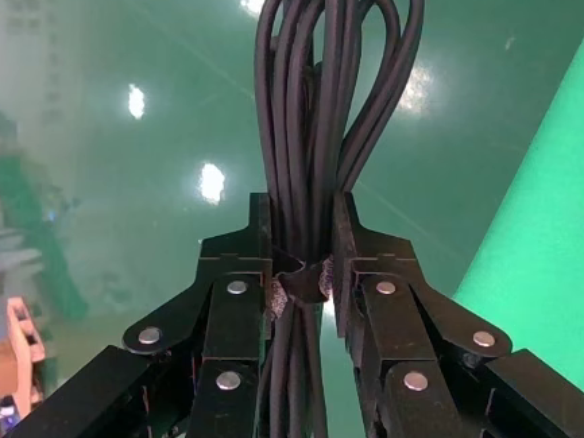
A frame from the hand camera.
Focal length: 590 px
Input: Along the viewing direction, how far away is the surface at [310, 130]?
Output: 15.4 cm
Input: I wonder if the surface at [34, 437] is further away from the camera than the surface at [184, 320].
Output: nope
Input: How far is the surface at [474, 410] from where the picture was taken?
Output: 10.8 cm
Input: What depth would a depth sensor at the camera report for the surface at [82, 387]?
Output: 9.4 cm
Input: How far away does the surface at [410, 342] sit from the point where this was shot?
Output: 10.5 cm
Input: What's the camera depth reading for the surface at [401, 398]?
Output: 9.2 cm
